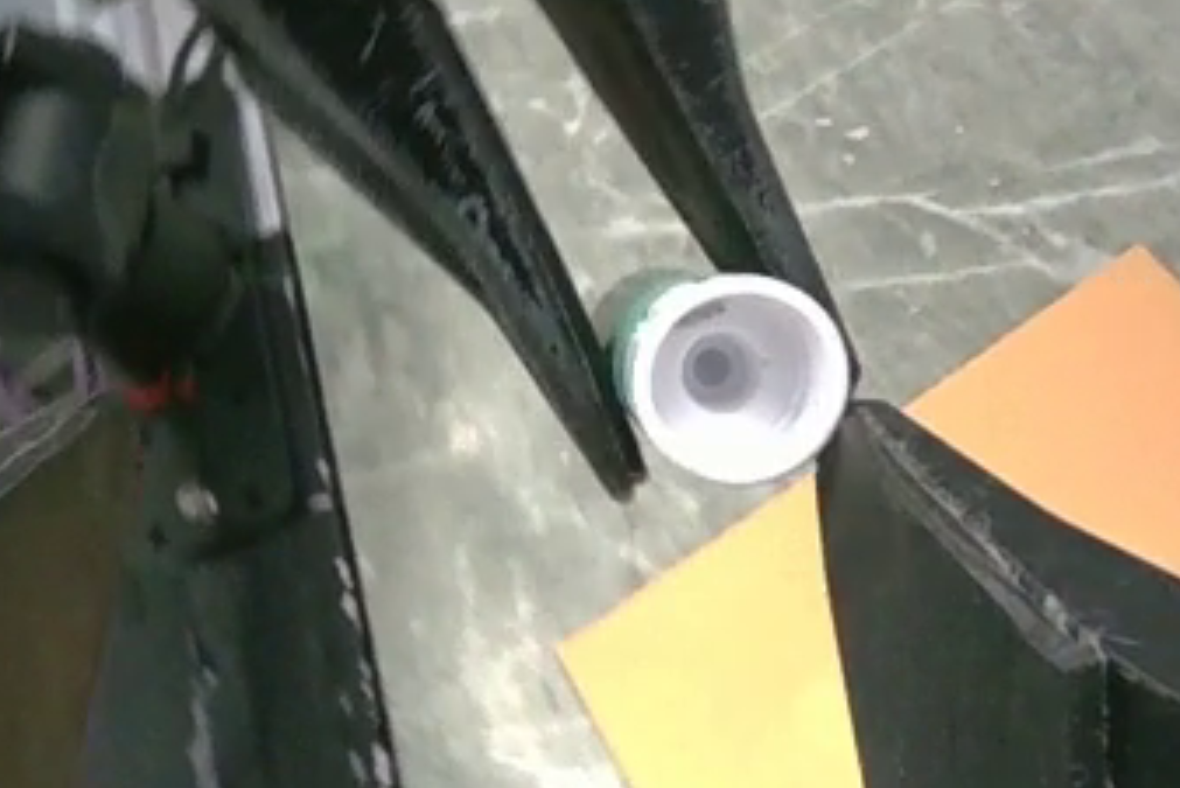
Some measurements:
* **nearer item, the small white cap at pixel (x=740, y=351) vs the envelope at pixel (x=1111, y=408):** small white cap
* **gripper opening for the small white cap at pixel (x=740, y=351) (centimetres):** 2.1
